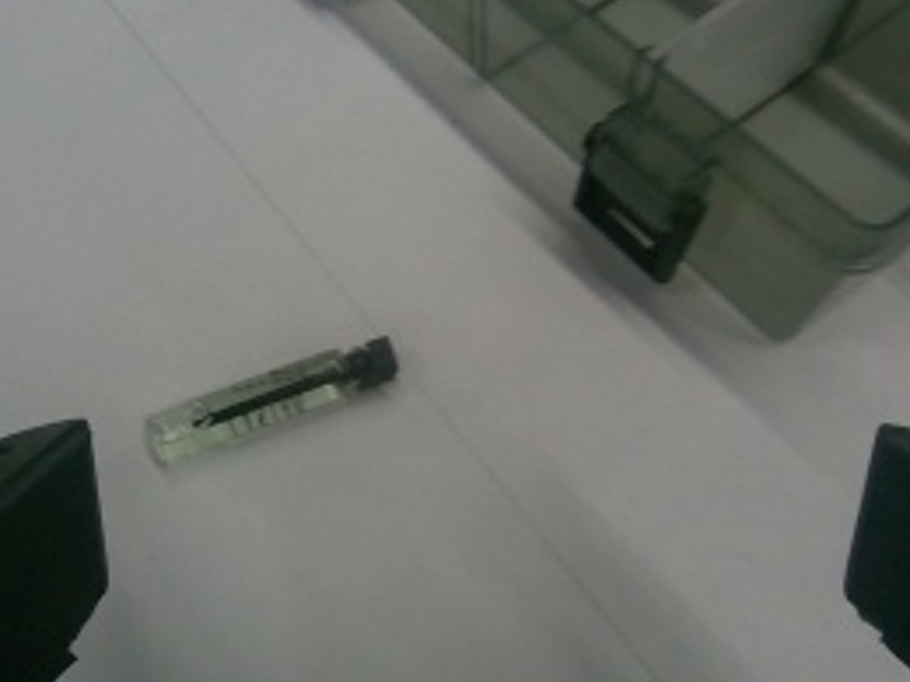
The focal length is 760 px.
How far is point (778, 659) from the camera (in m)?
0.133
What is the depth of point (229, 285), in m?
0.173
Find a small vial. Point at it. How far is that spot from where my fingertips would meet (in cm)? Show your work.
Where the fingertips would meet: pixel (461, 452), depth ≈ 11.2 cm
Small vial: pixel (334, 375), depth ≈ 15.5 cm
Forward = object depth - fingertip depth = 15.5 - 11.2 = 4.3 cm
Right of the fingertips ≈ -2.2 cm
Down from the fingertips ≈ -1.3 cm
Straight-line distance = sqrt(forward^2 + right^2 + down^2) = sqrt(4.3^2 + (-2.2)^2 + (-1.3)^2) = 5.0 cm
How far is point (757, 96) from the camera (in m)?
0.169
